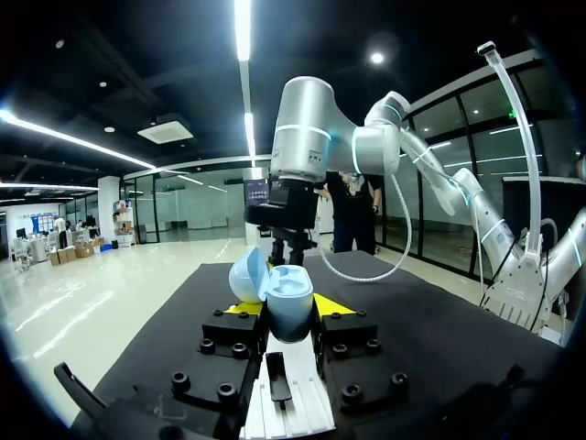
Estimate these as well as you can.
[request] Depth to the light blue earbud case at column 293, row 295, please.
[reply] 9.7 cm
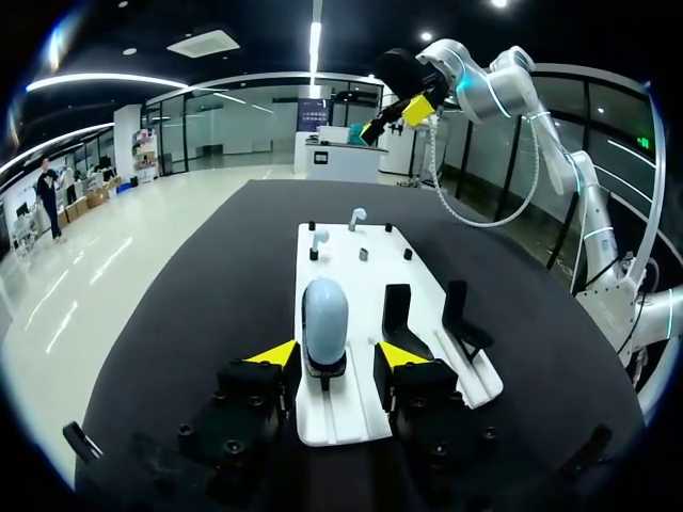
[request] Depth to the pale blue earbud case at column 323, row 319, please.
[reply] 11.3 cm
